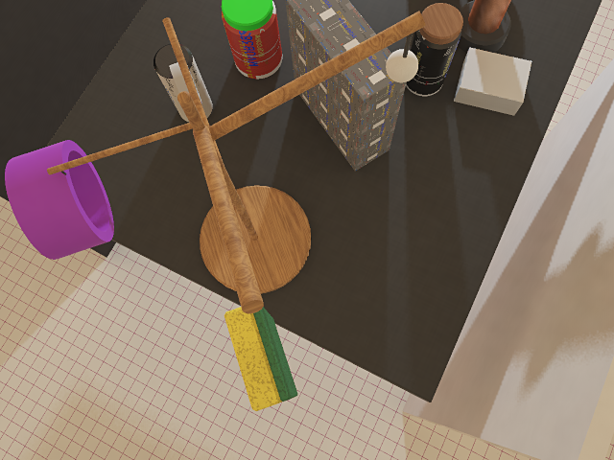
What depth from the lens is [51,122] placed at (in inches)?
46.96

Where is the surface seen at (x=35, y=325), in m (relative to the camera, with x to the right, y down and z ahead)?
(-0.838, 0.294, 1.646)

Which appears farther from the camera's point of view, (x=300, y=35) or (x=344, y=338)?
(x=344, y=338)

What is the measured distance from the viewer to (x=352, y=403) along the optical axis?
154.3cm

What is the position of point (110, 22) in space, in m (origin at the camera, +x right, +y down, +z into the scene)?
(-0.452, -0.478, 1.230)

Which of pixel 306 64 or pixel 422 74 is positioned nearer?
pixel 306 64

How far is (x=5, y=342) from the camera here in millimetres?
1635

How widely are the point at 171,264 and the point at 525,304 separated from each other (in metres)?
0.539

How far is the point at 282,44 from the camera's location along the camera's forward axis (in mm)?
862

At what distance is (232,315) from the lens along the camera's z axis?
14.43 inches

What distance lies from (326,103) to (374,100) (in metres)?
0.127

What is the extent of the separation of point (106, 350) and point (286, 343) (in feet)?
1.795

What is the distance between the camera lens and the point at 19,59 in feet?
3.398

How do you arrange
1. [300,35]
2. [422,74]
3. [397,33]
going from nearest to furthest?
[397,33], [300,35], [422,74]

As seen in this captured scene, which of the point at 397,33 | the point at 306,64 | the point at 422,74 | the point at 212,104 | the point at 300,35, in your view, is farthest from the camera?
the point at 212,104

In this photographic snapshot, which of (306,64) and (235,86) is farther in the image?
(235,86)

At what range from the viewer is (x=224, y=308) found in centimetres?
163.6

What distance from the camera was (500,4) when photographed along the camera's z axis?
0.749 m

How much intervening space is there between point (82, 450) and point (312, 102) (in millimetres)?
1291

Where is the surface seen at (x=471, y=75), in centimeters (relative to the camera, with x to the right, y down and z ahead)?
(24.3, -22.8, 78.7)

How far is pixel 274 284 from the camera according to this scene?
0.738m

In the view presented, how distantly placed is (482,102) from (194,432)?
122.2cm

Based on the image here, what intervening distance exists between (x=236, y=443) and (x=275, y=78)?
1.100m
